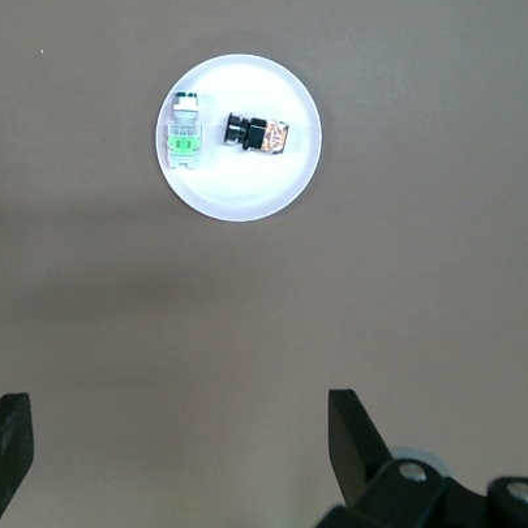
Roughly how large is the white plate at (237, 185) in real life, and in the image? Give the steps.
Actual size ≈ 18.6 cm
Edges: (179, 196), (296, 79)
Size in pixels = sqrt((296 - 179)^2 + (196 - 79)^2) = 165 px
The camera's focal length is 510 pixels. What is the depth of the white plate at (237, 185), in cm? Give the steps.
Depth = focal length * actual size / size in pixels = 510 * 18.6 / 165 = 57.5 cm
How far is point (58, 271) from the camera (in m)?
0.615
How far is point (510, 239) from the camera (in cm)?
58.9
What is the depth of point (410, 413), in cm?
62.8
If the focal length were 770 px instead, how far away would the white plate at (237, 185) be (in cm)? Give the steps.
Depth = focal length * actual size / size in pixels = 770 * 18.6 / 165 = 86.8 cm
